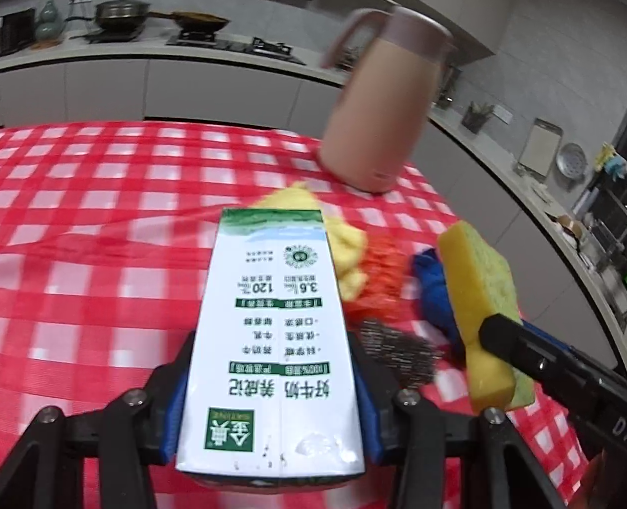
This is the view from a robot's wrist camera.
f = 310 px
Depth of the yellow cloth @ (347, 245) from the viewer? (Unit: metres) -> 0.239
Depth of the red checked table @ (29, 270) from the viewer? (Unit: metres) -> 0.163
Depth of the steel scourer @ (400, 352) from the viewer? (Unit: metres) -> 0.201
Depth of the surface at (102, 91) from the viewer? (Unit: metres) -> 1.068
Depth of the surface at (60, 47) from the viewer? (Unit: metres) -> 0.889
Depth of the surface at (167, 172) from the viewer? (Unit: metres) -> 0.313
